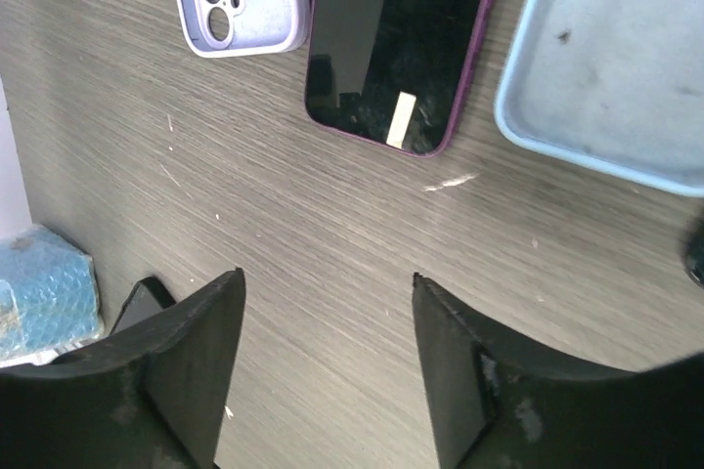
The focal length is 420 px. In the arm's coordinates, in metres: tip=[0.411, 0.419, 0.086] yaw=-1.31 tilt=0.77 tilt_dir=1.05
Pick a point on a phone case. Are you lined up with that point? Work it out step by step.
Phone case: at (267, 21)
Spot straight below the gripper: (407, 230)
Error right in the picture ~ -0.075 m
Error up in the picture ~ 0.092 m
Picture right, in the arm's axes = (cos(yaw), sin(yaw)) = (cos(-1.31), sin(-1.31)) = (0.258, -0.966)
Picture up, in the arm's axes = (-sin(yaw), cos(yaw)) = (0.966, 0.258)
Move = error right * picture right + error up * picture up = -0.075 * (0.258, -0.966) + 0.092 * (0.966, 0.258) = (0.070, 0.096) m
New position = tip + move = (0.411, 0.419) + (0.070, 0.096) = (0.481, 0.515) m
Length of the move = sqrt(0.070**2 + 0.096**2) = 0.119 m
Lined up (within 0.02 m)? 0.119 >= 0.02, so no
